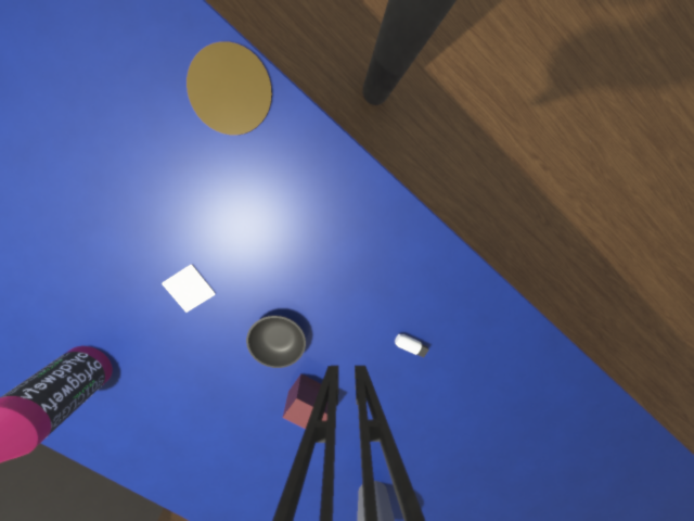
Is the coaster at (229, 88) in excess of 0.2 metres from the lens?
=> yes
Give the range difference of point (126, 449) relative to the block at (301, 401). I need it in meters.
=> 0.085
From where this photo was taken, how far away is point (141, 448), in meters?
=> 0.515
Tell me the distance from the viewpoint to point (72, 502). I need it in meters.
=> 1.203
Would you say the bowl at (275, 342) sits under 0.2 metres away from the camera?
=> no
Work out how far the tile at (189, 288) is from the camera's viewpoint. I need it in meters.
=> 0.431
